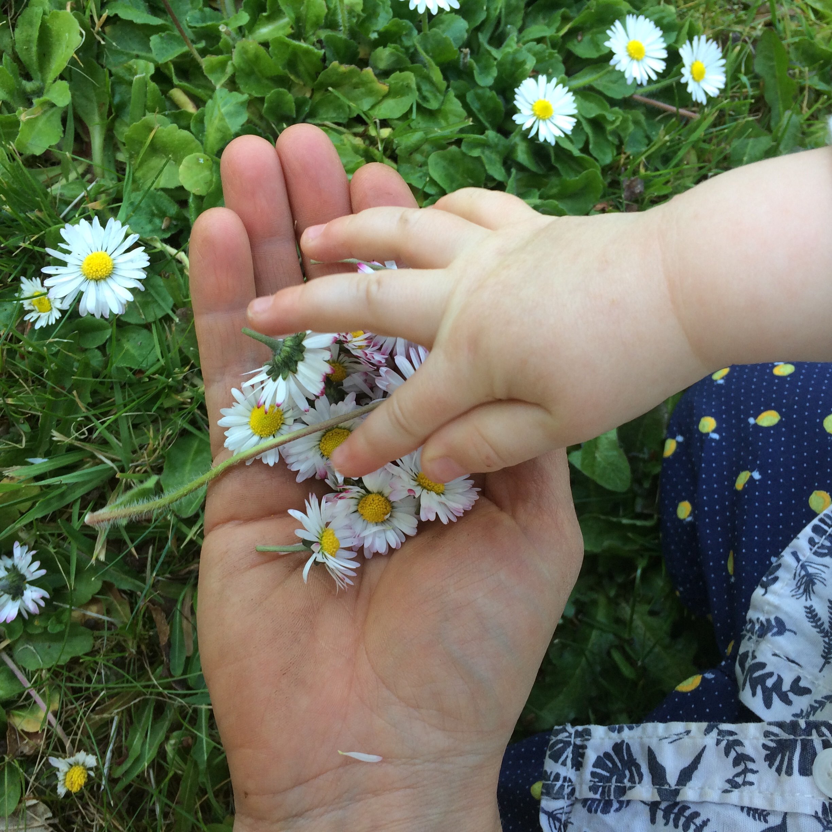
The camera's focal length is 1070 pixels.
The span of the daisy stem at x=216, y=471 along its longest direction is 0.073 metres.
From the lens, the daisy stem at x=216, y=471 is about 0.241 metres away.
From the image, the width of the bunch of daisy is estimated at 0.054 metres.
